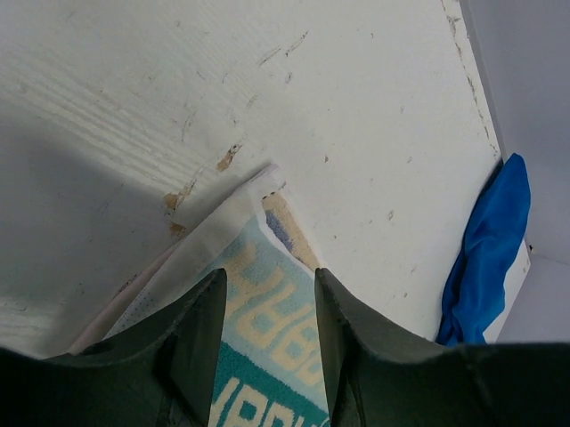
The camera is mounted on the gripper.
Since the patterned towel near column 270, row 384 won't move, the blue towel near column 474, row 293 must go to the left in the image to meet it.
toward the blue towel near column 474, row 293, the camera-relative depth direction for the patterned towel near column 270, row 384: farther
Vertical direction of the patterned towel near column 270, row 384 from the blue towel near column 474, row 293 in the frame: down
